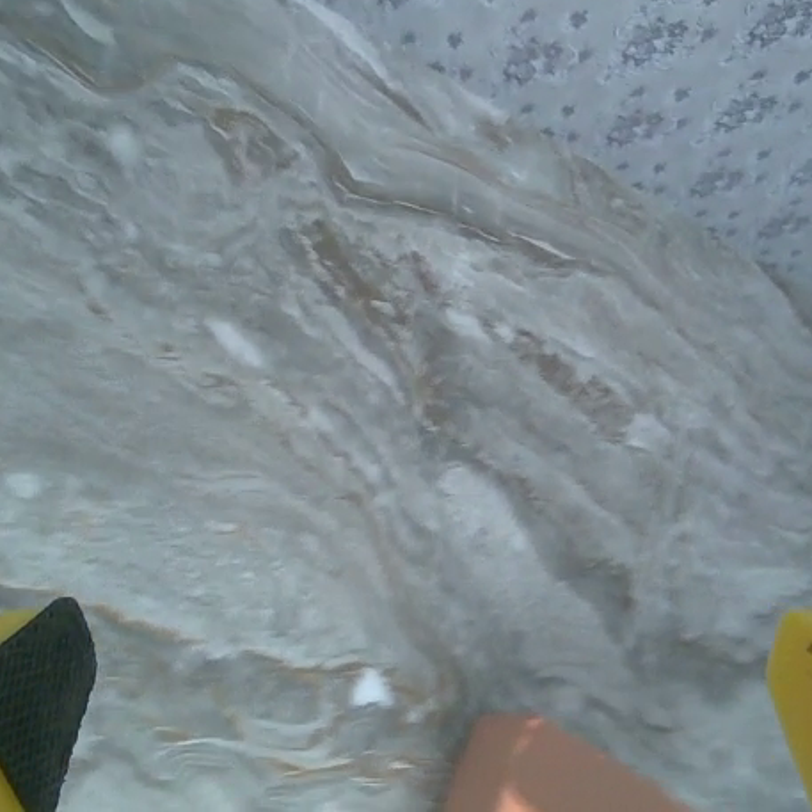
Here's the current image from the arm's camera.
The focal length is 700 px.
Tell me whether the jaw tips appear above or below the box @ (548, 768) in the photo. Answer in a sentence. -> In the photo, the jaw tips are above the box @ (548, 768).
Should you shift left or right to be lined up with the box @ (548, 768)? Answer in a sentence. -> The side of the gripper that the box @ (548, 768) is on is the right.
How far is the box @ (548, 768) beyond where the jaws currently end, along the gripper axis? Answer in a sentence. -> The fingertips would come level with the box @ (548, 768) after a forward move of 13.6 cm.
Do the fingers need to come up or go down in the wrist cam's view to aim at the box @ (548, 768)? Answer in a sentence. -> The gripper, to aim squarely at the box @ (548, 768), must move in the image down.
